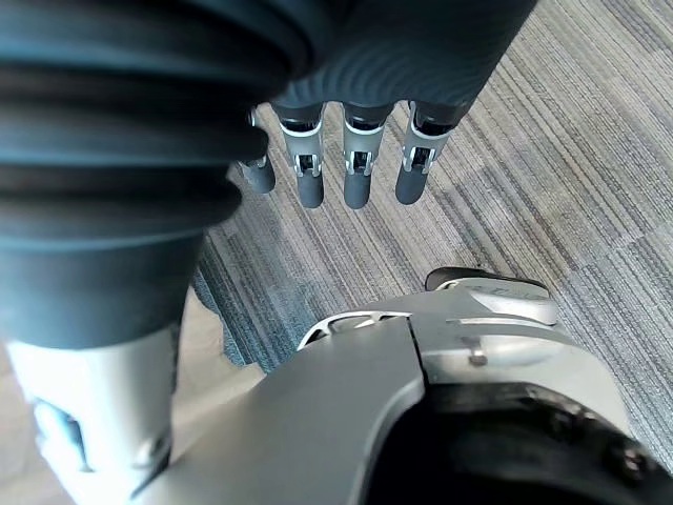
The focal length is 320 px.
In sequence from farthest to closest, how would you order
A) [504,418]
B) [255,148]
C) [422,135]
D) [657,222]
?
[657,222], [422,135], [504,418], [255,148]

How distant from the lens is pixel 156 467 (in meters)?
0.083

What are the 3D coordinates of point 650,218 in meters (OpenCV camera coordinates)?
(0.476, -0.069, 0.462)

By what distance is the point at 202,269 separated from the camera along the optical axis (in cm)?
65.9

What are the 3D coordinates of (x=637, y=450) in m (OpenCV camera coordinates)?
(0.068, 0.041, 0.068)

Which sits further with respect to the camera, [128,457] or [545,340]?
[545,340]

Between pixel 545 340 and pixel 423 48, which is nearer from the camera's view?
pixel 423 48

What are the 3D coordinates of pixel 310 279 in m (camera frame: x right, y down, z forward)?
(-0.033, 0.027, 0.606)

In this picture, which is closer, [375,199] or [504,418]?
[504,418]

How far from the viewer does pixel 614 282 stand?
0.478 m

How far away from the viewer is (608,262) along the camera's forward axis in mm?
480

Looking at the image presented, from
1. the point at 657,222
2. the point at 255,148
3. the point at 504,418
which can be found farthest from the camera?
the point at 657,222

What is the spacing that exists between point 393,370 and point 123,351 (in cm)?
7.3

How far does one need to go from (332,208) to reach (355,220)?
4.9 centimetres

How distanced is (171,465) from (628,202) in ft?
2.102

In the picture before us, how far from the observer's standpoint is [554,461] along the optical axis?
0.070 m

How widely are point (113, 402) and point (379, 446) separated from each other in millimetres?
61

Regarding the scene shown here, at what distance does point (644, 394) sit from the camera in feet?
1.539

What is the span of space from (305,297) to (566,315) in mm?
431

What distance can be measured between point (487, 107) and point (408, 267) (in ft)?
0.943

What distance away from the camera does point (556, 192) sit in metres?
0.496

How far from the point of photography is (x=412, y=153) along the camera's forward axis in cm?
14.3

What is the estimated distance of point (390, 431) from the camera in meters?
0.083
